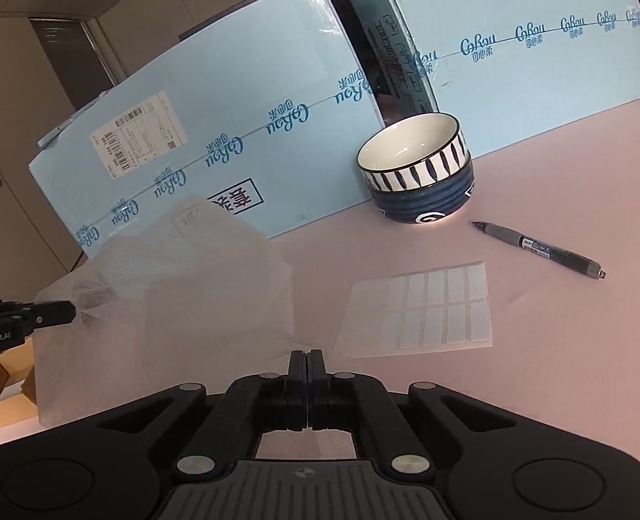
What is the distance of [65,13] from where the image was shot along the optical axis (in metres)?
2.359

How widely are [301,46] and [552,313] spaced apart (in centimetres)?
35.3

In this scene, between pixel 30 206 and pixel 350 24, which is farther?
pixel 30 206

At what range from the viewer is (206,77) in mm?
369

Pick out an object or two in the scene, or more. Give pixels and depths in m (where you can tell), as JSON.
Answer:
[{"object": "label sheet", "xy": [416, 312], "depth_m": 0.271}, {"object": "pen", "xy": [538, 248], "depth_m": 0.255}, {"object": "bag", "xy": [176, 287]}]

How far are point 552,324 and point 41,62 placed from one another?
3545 mm

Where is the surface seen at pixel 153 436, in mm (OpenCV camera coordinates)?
(-33, 35, 60)

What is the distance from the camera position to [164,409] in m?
0.073

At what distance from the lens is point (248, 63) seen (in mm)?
363

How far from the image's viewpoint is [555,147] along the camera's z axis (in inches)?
14.78

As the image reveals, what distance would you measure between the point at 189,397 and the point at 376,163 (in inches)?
13.42

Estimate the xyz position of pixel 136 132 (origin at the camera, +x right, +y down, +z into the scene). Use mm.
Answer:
(-230, -164, 399)

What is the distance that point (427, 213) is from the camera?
0.333m

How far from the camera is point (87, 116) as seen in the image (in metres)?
0.379

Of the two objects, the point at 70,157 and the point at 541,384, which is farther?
the point at 70,157

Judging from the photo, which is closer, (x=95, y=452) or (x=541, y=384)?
(x=95, y=452)

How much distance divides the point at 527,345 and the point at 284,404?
17.9 centimetres

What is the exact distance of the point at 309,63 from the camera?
1.196 ft
